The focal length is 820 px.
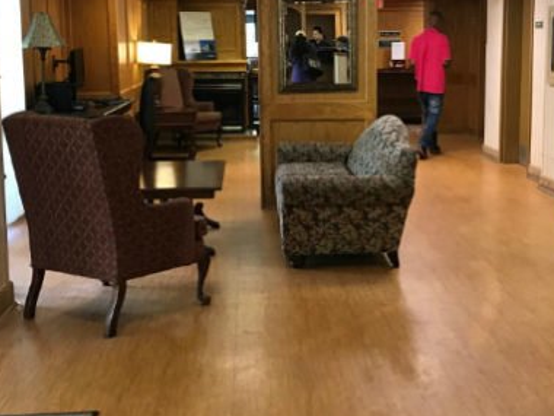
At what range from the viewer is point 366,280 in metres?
4.90

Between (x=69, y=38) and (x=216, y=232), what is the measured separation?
3375mm

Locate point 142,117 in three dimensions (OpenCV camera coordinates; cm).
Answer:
(-144, -97, 869)

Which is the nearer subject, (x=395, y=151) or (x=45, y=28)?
(x=395, y=151)

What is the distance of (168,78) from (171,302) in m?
6.35

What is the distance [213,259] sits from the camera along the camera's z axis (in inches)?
213

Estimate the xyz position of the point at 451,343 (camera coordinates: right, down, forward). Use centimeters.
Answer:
(82, 64, 388)

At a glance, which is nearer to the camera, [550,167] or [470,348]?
[470,348]

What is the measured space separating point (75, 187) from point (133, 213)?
1.00 ft

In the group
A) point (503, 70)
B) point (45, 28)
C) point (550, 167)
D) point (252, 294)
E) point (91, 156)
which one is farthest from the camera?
point (503, 70)

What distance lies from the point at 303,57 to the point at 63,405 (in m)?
4.22

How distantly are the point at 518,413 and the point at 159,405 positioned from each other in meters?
1.38

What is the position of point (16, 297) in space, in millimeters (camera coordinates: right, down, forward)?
(-1464, 498, 4647)

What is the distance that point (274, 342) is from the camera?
391cm

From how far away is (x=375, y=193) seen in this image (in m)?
4.83

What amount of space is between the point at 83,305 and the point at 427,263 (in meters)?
2.18

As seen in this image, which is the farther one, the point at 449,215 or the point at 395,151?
the point at 449,215

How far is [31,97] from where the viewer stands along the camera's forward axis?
664 centimetres

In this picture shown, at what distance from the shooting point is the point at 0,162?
4.23 m

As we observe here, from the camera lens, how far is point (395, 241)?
16.5ft

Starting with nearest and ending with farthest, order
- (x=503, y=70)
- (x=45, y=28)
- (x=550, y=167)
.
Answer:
1. (x=45, y=28)
2. (x=550, y=167)
3. (x=503, y=70)

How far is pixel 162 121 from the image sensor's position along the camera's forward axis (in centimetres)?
968

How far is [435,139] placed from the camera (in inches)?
400
